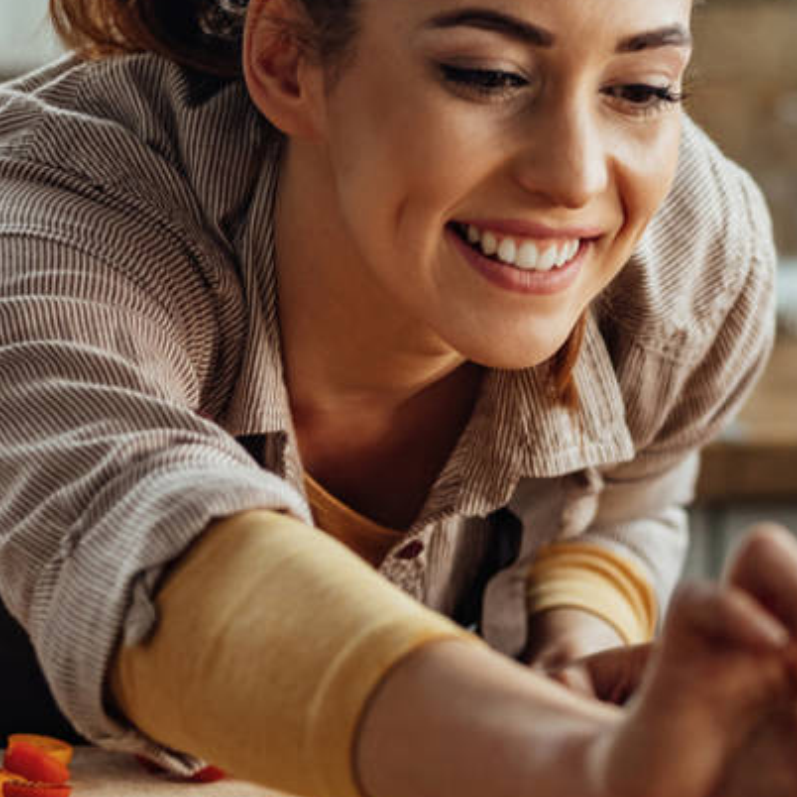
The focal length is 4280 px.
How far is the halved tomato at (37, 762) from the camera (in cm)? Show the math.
Opposite edges: (2, 759), (72, 759)
True size ≈ 2.2 cm
Size in the image = 72 - 2 = 70 px
Distance from the camera = focal length * true size / size in the image = 4280 * 2.2 / 70 = 134.5 cm
